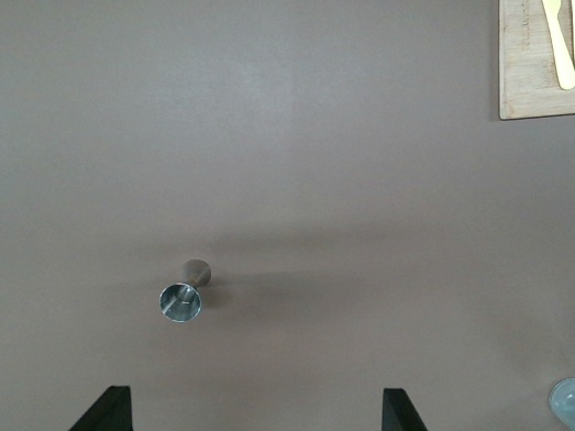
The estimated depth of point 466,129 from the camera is 586 millimetres.
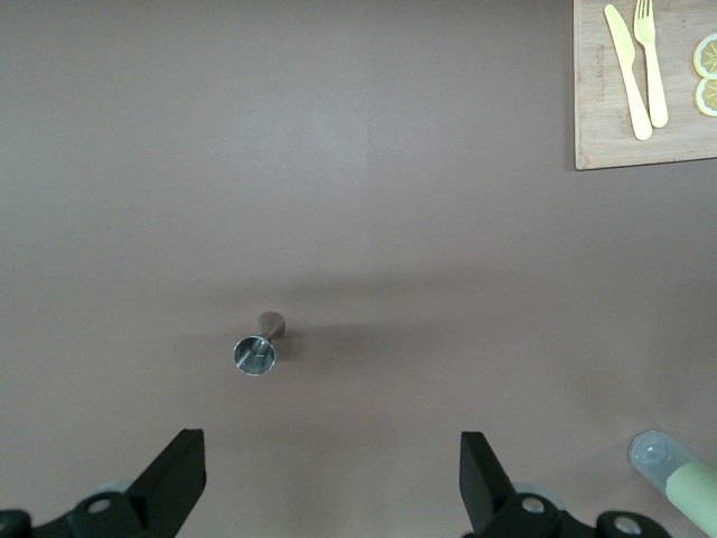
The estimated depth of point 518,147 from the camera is 579 millimetres.
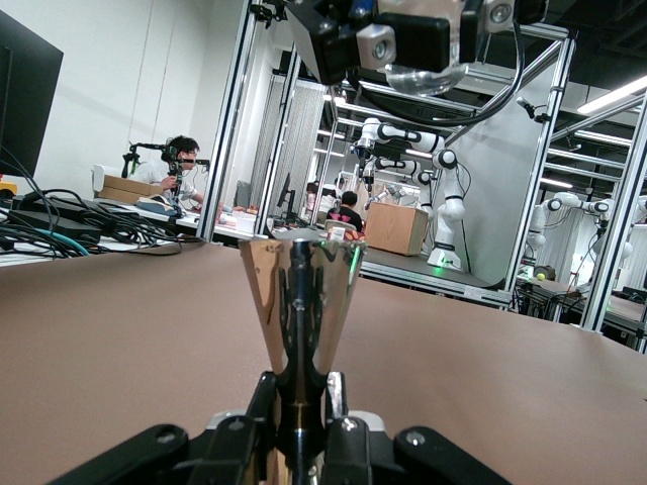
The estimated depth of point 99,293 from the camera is 505 millimetres.
